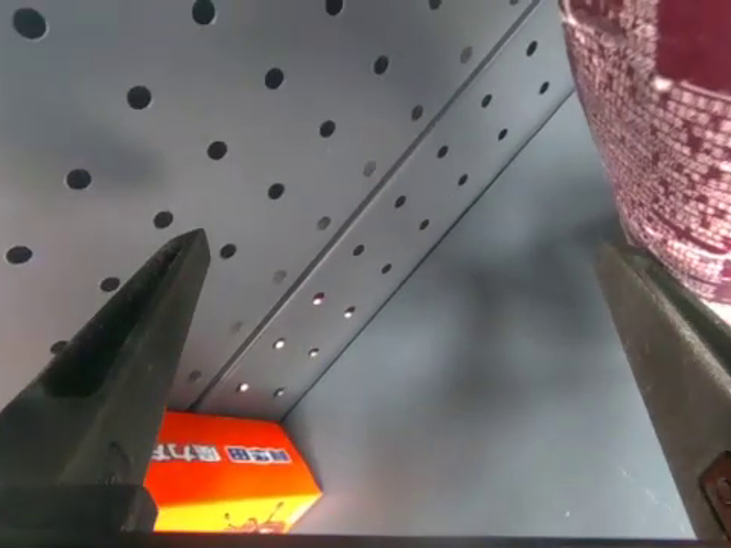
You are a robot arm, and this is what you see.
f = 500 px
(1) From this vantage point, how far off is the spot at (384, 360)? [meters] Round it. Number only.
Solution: 0.22
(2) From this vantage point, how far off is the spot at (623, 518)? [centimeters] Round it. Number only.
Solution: 16
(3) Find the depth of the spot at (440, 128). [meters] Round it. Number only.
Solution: 0.18
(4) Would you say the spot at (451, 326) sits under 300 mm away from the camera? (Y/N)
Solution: Y.
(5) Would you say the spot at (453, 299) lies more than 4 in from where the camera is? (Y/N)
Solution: Y.
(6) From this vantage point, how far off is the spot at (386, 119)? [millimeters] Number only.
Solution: 165
